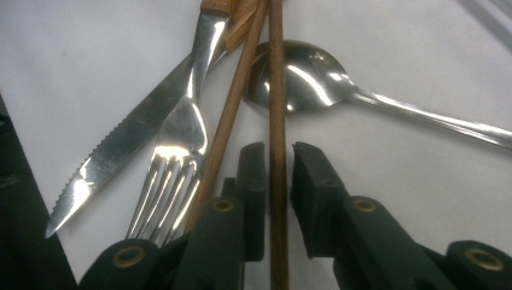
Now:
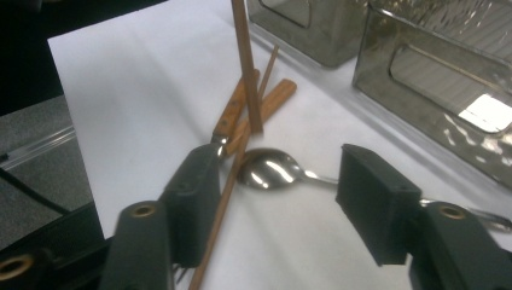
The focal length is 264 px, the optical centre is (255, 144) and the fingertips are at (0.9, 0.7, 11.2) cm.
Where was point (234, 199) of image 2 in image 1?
[240, 127]
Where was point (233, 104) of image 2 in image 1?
out of view
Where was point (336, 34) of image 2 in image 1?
out of view
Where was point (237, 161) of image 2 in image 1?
[244, 62]
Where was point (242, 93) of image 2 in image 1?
out of view
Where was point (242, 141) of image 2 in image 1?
[253, 26]
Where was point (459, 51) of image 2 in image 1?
out of view
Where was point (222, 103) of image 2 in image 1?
out of view
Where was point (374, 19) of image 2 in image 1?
out of view
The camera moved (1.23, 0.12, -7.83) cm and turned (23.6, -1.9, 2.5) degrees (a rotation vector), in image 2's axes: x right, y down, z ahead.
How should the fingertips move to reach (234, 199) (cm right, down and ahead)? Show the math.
Match in image 1: (240, 127)
Lens distortion: small
Without the rotation = (240, 127) rotated by (-23.6, 1.9, -2.5) degrees = (250, 240)
Parallax in y = 240 - 199 = 41 px
Pixels from centre = 240 - 144 = 96 px
Depth = (focal length * move down - pixels from centre * move ahead) / parallax = (264 * 0.12 - 96 * (-7.83)) / 41 = (31.68 - (-751.68)) / 41 = 783.36 / 41 = 19.1 cm
Right of the camera = (x - centre x) * depth / focal length = (234 - 255) * 19.1 / 264 = -1.5 cm
Down from the camera = (y - centre y) * depth / focal length = (199 - 144) * 19.1 / 264 = 4.0 cm
Offset = (right, down, depth) - fingertips = (-1.5, 4.0, 19.1) - (0.9, 0.7, 11.2) = (-2.4, 3.3, 7.9) cm
Would closing now pinch that exact spot? no
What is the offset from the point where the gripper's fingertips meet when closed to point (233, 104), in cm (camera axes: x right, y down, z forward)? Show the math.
Match in image 1: out of view, so can't triangulate
Depth ~ 22.5 cm
Right of the camera = (x - centre x) * depth / focal length = (233 - 255) * 22.5 / 264 = -1.9 cm
Down from the camera = (y - centre y) * depth / focal length = (104 - 144) * 22.5 / 264 = -3.4 cm
Offset = (right, down, depth) - fingertips = (-1.9, -3.4, 22.5) - (0.9, 0.7, 11.2) = (-2.8, -4.1, 11.3) cm
Would closing now pinch that exact spot? no
